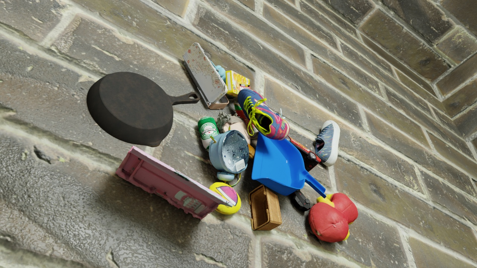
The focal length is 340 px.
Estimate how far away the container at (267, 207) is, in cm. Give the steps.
Edge pixels: (263, 185), (263, 230)
Real size ~ 12.3 cm
Apparent size = 230 - 185 = 45 px
Depth = focal length * real size / apparent size = 340 * 12.3 / 45 = 92.9 cm
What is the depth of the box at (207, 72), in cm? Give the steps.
Edge pixels: (188, 48), (224, 107)
Real size ~ 23.0 cm
Apparent size = sqrt((224 - 188)**2 + (107 - 48)**2) = 69 px
Depth = focal length * real size / apparent size = 340 * 23.0 / 69 = 113.3 cm
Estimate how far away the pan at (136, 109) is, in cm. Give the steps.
Edge pixels: (87, 104), (199, 97)
Real size ~ 31.0 cm
Apparent size = sqrt((199 - 87)**2 + (104 - 97)**2) = 112 px
Depth = focal length * real size / apparent size = 340 * 31.0 / 112 = 94.1 cm
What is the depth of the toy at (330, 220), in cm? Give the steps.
Edge pixels: (308, 215), (358, 215)
Real size ~ 15.1 cm
Apparent size = 358 - 308 = 50 px
Depth = focal length * real size / apparent size = 340 * 15.1 / 50 = 102.7 cm
